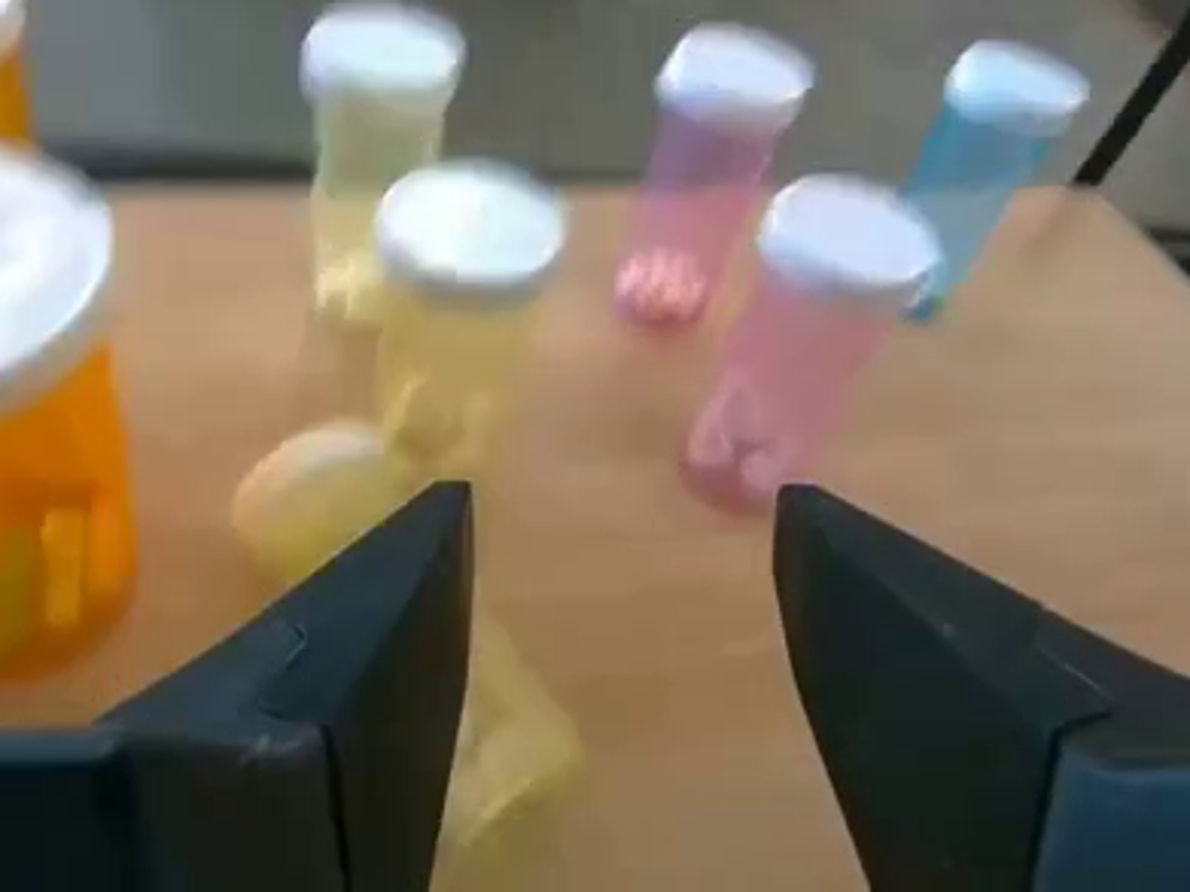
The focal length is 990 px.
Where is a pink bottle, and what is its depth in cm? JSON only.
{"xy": [850, 254], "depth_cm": 16.2}
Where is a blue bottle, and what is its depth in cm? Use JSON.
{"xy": [1011, 89], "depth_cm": 21.8}
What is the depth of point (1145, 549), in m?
0.214
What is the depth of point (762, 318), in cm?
16.4
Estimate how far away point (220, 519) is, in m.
0.179
